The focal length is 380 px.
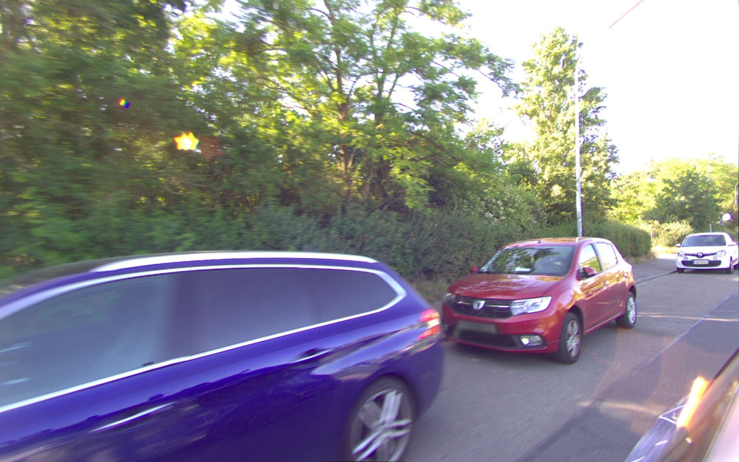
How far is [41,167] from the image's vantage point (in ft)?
15.0

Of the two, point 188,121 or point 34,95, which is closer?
point 34,95

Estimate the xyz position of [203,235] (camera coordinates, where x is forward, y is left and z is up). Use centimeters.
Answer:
(585, 247, -14)

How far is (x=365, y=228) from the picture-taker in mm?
7611

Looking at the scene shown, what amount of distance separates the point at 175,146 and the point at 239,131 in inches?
39.7

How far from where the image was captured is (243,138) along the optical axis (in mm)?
6213

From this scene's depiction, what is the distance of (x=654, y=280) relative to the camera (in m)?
12.4

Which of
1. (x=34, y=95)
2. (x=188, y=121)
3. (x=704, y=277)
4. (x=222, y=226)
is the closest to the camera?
(x=34, y=95)

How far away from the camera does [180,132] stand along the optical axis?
4.98 meters

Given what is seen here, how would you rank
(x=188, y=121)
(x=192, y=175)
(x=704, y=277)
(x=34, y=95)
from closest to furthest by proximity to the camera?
1. (x=34, y=95)
2. (x=188, y=121)
3. (x=192, y=175)
4. (x=704, y=277)

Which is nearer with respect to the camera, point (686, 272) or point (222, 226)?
point (222, 226)

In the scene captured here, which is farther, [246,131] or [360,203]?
[360,203]

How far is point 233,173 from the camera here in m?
5.95

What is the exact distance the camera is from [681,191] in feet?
94.2

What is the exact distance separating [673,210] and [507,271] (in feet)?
108

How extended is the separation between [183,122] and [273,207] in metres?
2.32

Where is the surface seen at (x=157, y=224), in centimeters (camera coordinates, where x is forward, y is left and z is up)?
(493, 267, 3)

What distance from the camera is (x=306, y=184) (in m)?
7.25

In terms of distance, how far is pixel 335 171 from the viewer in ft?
28.0

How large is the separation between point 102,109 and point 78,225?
55.9 inches

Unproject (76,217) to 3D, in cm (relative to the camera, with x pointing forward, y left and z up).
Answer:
(479, 362, 11)

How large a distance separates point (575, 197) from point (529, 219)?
371 centimetres

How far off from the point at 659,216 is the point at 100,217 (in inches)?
1407
